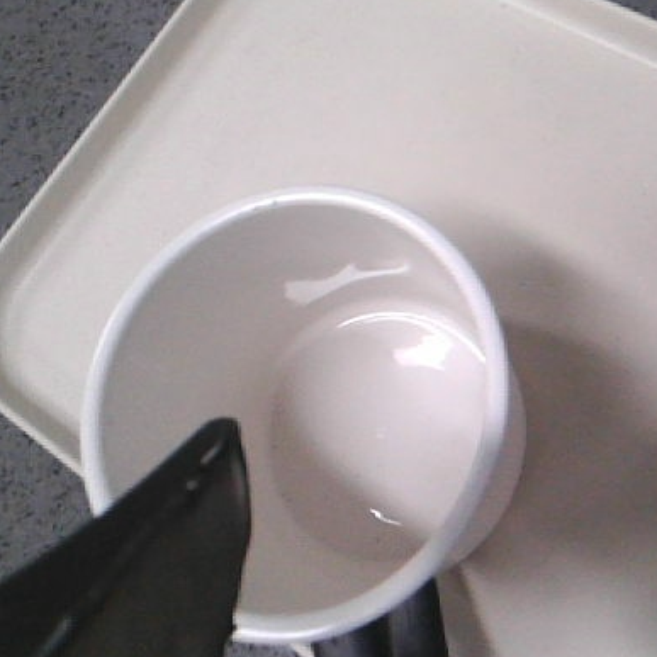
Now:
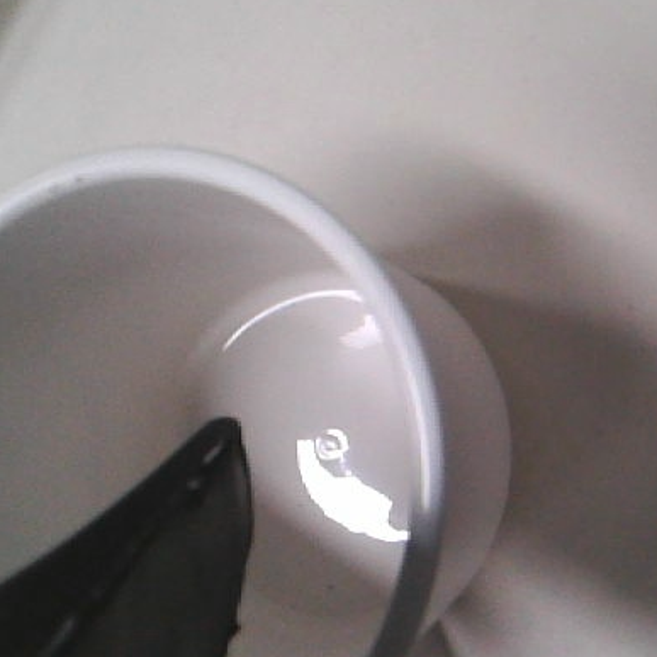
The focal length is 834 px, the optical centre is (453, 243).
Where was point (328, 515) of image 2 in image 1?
[379, 484]
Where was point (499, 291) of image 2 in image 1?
[521, 321]
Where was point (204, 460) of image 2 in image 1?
on the gripper
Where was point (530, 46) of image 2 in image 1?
[553, 145]
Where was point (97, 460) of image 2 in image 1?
[227, 412]
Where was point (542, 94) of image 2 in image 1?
[560, 180]
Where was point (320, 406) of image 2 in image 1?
[377, 401]
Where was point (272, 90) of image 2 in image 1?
[355, 163]
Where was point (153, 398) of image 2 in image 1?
[263, 375]
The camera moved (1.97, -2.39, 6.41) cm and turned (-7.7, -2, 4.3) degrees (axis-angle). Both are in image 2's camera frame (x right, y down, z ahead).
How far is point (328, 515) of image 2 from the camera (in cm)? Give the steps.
Match in image 1: (379, 484)
Lens distortion: small
Without the rotation = (379, 484) rotated by (7.7, 2, -4.3) degrees = (424, 370)
Shift in y = 370 − 515 = -145 px
Pixels from centre = 370 − 243 = 127 px
Depth = (focal length × move down − pixels from centre × move ahead) ÷ shift = (834 × (-2.39) − 127 × 6.41) ÷ (-145) = (-1993.26 − 814.07) ÷ (-145) = -2807.33 ÷ (-145) = 19.4 cm
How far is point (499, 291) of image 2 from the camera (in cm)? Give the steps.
Match in image 1: (521, 321)
Lens distortion: small
Without the rotation = (521, 321) rotated by (7.7, 2, -4.3) degrees = (552, 202)
Shift in y = 202 − 291 = -89 px
Pixels from centre = 202 − 243 = -41 px
Depth = (focal length × move down − pixels from centre × move ahead) ÷ shift = (834 × (-2.39) − (-41) × 6.41) ÷ (-89) = (-1993.26 − (-262.81)) ÷ (-89) = -1730.45 ÷ (-89) = 19.4 cm
